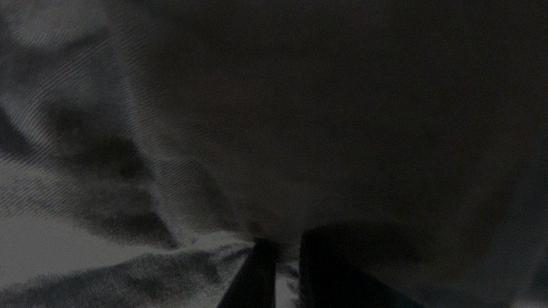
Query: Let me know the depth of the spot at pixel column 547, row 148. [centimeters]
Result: 8.5 centimeters
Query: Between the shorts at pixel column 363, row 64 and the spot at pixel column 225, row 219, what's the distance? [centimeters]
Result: 4.7 centimeters
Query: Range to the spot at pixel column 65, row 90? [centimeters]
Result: 8.6 centimeters
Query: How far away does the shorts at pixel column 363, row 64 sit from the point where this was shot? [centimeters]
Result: 7.9 centimeters
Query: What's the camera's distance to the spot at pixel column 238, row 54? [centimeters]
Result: 8.0 centimeters
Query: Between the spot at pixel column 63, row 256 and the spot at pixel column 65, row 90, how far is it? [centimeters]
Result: 4.4 centimeters
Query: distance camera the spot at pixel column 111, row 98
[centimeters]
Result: 8.6 centimeters
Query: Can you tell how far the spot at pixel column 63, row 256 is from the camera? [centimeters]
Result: 10.5 centimeters
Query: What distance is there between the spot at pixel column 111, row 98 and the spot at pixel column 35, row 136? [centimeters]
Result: 1.9 centimeters
